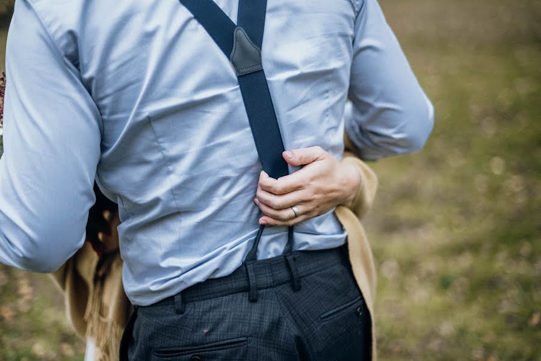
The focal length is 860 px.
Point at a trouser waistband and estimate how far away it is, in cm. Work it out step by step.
Position in the image: (260, 275)
Edges: (139, 306), (345, 252)
Span in pixels = sqrt((345 - 139)^2 + (306 - 252)^2) = 213 px
Physical span ≈ 29.2 cm
Depth = focal length * physical span / span in pixels = 860 * 29.2 / 213 = 117.9 cm
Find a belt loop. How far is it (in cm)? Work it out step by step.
Position in the image: (293, 272)
Edges: (289, 253), (298, 290)
Span in pixels = sqrt((298 - 289)^2 + (290 - 253)^2) = 38 px
Physical span ≈ 5.2 cm
Depth = focal length * physical span / span in pixels = 860 * 5.2 / 38 = 117.7 cm
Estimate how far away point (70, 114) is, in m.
1.06
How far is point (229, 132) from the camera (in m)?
1.13
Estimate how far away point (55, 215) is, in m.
1.08
